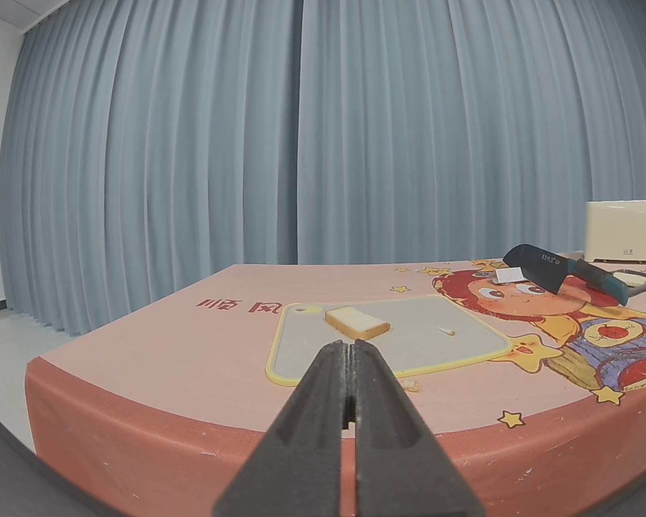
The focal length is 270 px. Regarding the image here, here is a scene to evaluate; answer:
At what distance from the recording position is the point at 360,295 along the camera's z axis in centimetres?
47.5

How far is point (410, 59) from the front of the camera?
3.373 feet

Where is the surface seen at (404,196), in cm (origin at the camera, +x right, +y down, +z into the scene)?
(36.8, -27.6, 115.1)

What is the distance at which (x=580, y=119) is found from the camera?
3.146ft

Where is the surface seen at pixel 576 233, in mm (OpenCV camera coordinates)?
(1376, -78, 1084)

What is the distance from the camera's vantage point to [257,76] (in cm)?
111.3

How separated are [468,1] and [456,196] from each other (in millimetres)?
1155

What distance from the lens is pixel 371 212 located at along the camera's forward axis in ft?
3.958

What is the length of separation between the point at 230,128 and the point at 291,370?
1.257 meters

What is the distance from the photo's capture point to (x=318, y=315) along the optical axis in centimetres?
38.1

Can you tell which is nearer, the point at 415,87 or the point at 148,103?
the point at 415,87

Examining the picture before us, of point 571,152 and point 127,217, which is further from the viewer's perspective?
point 127,217

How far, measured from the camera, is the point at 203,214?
128.0 centimetres

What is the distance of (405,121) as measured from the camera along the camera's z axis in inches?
42.84

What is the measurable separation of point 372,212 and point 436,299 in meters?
0.838

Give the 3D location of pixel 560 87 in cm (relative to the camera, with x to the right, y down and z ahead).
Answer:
(131.5, -89.4, 93.6)

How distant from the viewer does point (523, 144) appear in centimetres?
105.0

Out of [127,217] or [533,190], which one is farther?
[127,217]

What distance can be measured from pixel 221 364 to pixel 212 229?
1152 mm

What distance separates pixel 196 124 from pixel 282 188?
0.609 metres

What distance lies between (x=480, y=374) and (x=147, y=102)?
1.799 metres
